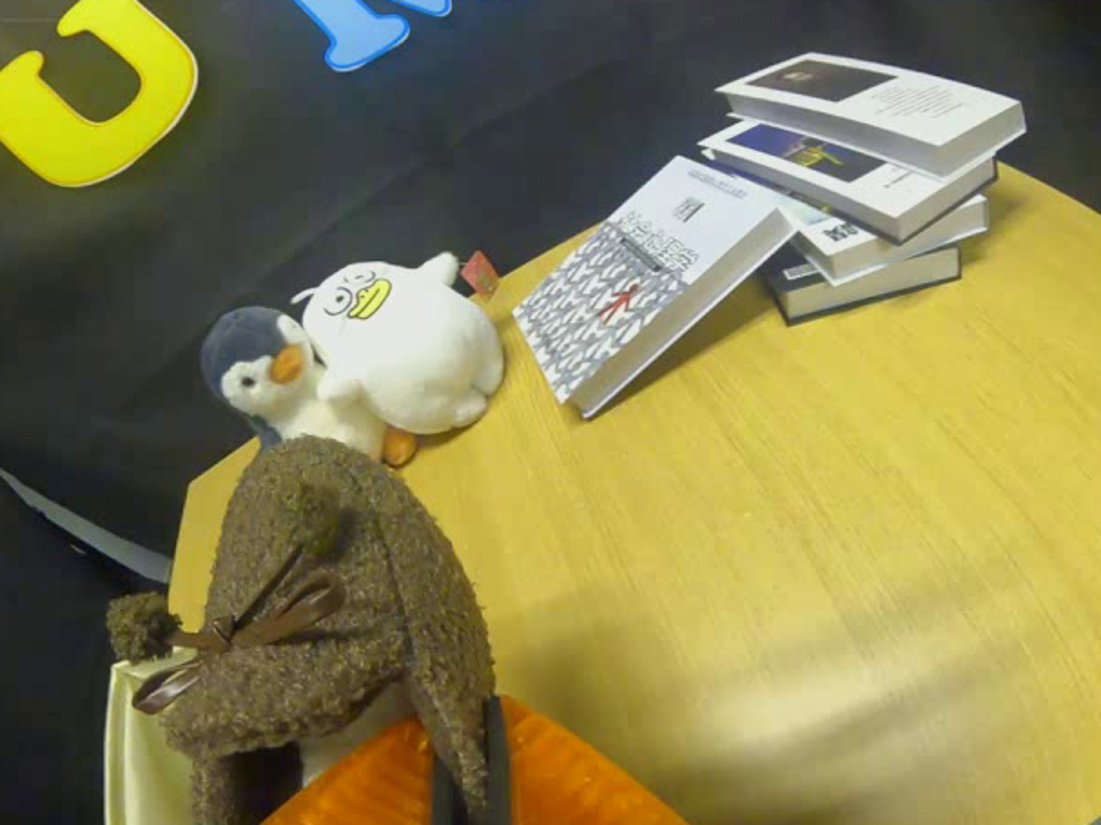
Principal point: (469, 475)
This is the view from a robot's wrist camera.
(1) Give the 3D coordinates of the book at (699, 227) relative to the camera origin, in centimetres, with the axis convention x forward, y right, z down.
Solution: 40.3, 17.9, -22.1
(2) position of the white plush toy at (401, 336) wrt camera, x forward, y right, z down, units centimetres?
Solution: 48.1, -5.7, -13.2
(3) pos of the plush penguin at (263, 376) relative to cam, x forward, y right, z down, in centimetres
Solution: 45.9, -16.8, -9.2
